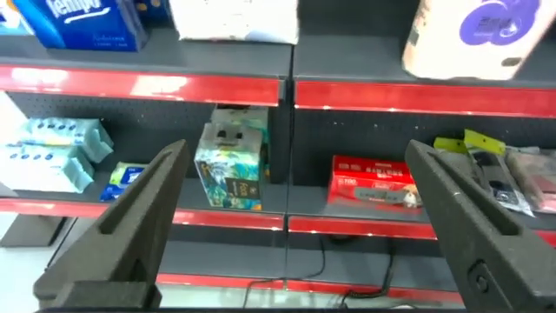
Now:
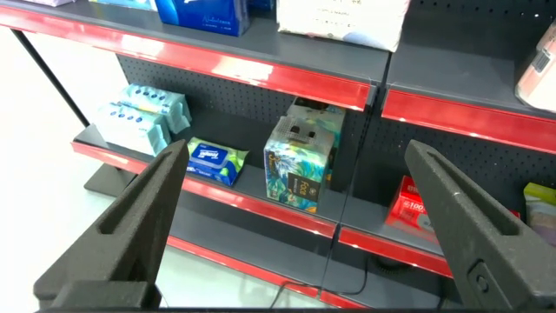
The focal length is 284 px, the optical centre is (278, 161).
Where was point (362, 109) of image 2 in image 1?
[277, 104]
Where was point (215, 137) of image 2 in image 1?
[143, 158]
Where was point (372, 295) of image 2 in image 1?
[333, 270]
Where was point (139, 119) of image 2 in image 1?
[49, 156]
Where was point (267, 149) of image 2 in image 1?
[197, 159]
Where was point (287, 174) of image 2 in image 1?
[224, 179]
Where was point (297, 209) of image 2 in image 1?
[243, 210]
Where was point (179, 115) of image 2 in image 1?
[97, 142]
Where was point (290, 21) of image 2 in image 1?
[189, 29]
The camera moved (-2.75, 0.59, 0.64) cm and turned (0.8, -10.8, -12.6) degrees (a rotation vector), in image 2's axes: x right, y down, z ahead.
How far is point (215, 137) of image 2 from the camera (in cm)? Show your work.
Same point in image 1: (143, 158)
Lens distortion: small
Without the rotation = (143, 158) rotated by (-0.8, 10.8, 12.6) degrees = (207, 140)
Disparity in x = 207 - 215 = -8 px, too small to triangulate
Depth ≈ 87.2 cm
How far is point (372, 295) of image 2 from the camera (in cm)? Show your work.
Same point in image 1: (333, 270)
Lens distortion: small
Without the rotation = (333, 270) rotated by (-0.8, 10.8, 12.6) degrees = (364, 296)
Disparity in x = 364 - 372 = -8 px, too small to triangulate
Depth ≈ 94.3 cm
